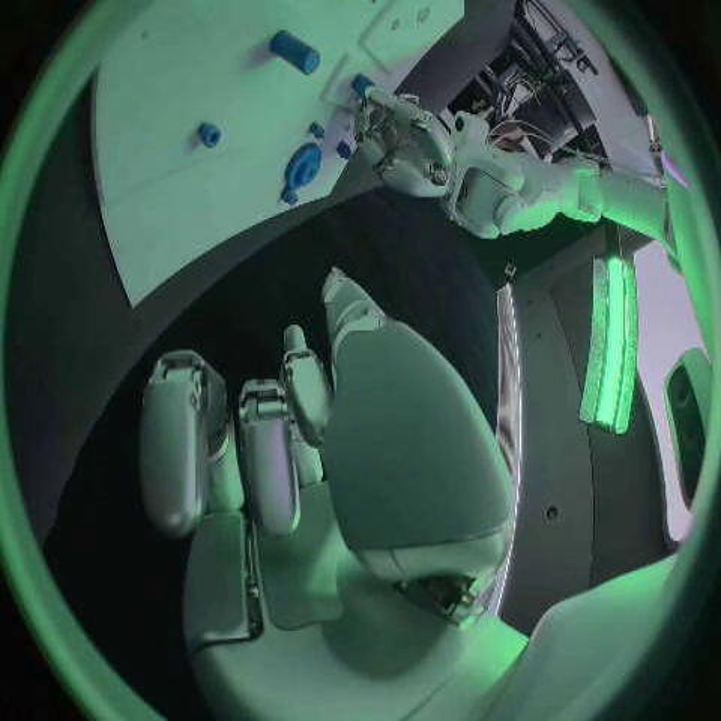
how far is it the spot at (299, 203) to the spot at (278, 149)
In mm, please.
147
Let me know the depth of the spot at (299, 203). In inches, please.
12.3
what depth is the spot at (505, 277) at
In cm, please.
222.2
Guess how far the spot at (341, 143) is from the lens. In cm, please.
25.4
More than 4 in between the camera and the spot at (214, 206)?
yep
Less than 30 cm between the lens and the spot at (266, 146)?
yep
